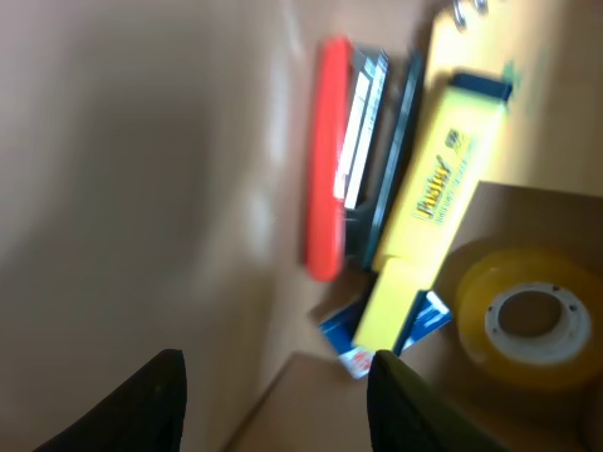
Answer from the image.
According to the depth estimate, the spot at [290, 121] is 202 mm from the camera.
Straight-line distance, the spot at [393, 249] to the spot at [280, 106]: 92 mm.
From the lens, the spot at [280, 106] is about 204 mm away.
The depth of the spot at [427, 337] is 200 mm.
